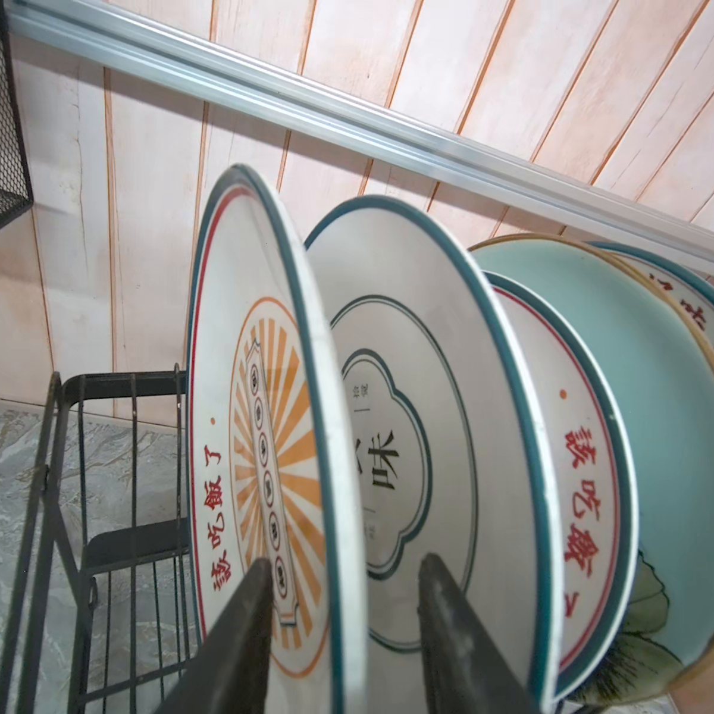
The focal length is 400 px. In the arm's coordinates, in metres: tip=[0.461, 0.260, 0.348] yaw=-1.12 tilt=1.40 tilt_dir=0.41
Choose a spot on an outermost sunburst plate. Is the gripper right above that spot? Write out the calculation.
Outermost sunburst plate: pixel (272, 433)
Where the gripper would land: (303, 649)
Offset right in the image ≈ -0.021 m
Offset up in the image ≈ 0.056 m
Image right, in the arm's axes = (cos(yaw), sin(yaw)) = (cos(-1.12), sin(-1.12)) = (0.436, -0.900)
Image up, in the arm's axes = (-sin(yaw), cos(yaw)) = (0.900, 0.436)
Move = offset right * image right + offset up * image up = -0.021 * (0.436, -0.900) + 0.056 * (0.900, 0.436) = (0.041, 0.043) m
Goal = tip + move = (0.461, 0.260) + (0.041, 0.043) = (0.502, 0.303) m
Length of the move = sqrt(0.041^2 + 0.043^2) = 0.059 m
Lined up (within 0.02 m)? 0.059 >= 0.02, so no
